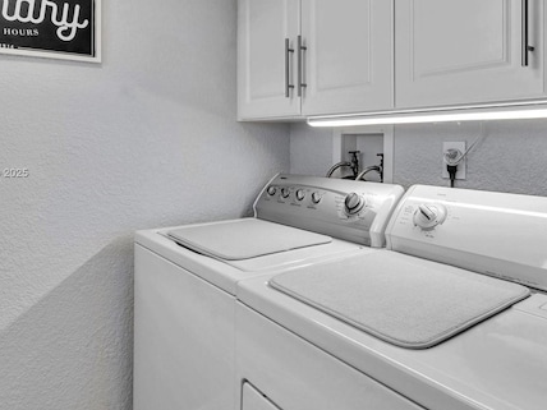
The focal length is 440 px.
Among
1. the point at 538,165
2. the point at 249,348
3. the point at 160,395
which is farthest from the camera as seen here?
the point at 160,395

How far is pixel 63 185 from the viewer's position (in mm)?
1612

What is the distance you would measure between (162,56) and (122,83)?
21cm

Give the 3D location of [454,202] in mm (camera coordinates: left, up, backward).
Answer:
(-523, 9, -1288)

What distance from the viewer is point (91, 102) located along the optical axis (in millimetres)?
1630

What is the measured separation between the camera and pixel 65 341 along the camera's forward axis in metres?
1.68

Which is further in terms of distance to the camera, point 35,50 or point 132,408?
point 132,408

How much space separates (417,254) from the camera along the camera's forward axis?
132cm

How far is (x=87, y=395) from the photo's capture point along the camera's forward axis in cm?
175

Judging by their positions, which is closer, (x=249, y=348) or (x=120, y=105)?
(x=249, y=348)

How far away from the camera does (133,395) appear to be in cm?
182

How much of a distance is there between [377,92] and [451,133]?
0.36 meters

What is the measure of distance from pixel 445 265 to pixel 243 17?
130cm

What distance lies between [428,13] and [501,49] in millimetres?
231

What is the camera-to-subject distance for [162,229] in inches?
69.1

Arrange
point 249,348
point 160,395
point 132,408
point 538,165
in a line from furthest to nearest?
point 132,408, point 160,395, point 538,165, point 249,348

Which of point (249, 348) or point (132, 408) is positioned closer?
point (249, 348)

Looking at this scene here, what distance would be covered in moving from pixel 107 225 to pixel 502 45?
4.73 feet

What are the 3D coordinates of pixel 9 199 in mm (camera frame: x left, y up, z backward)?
(900, 20, -1517)

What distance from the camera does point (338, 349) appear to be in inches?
32.6

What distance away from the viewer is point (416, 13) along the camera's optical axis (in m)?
1.17

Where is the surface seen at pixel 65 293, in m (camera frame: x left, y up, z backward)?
(0.77, -0.32, -1.67)

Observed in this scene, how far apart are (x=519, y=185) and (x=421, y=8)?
0.60 meters
